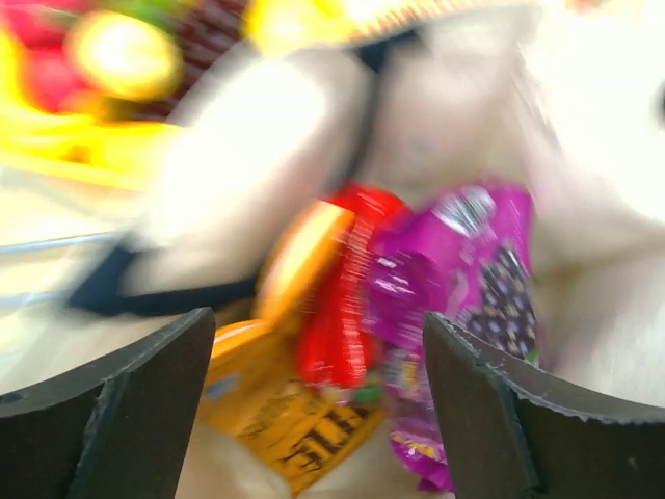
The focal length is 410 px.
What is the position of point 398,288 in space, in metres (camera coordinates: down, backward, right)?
(0.021, -0.234, 0.034)

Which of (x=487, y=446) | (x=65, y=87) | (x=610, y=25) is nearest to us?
(x=487, y=446)

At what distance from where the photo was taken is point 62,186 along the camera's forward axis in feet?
1.477

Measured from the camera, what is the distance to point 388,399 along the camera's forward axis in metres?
0.246

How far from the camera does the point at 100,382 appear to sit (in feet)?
0.268

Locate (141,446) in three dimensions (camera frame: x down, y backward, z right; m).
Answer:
(0.046, -0.095, -0.047)

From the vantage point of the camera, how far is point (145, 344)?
0.107 meters

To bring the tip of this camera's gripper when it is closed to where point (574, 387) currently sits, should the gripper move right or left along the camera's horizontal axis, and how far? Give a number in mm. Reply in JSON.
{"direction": "right", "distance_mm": 58}

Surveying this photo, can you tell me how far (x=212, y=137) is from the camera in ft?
0.637

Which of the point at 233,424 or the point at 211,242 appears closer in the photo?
the point at 211,242

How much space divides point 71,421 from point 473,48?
22.4 centimetres

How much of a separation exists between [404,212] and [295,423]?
0.191 m

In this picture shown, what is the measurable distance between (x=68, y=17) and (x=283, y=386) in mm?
389

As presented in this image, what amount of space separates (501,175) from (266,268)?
0.560 ft

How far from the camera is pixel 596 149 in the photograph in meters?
0.208

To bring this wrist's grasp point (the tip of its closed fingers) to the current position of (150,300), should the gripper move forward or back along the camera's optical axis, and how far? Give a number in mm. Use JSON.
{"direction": "forward", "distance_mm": 38}

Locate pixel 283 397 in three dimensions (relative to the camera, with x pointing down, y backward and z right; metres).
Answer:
(0.113, -0.316, -0.044)

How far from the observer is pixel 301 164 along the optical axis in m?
0.207

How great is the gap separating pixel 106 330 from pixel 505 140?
0.247 meters

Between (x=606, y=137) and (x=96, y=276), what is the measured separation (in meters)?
0.252

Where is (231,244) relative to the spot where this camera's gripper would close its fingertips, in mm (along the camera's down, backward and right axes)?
(-28, -51, -45)

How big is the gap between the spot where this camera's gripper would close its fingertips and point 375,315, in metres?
0.103

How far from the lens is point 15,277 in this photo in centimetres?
43.2

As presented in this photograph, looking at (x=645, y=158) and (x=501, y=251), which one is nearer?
(x=645, y=158)

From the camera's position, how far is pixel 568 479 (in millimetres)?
60

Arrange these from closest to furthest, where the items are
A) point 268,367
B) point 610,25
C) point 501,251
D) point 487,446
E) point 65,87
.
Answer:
point 487,446, point 610,25, point 501,251, point 268,367, point 65,87

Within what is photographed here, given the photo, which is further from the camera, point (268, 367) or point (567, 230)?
point (268, 367)
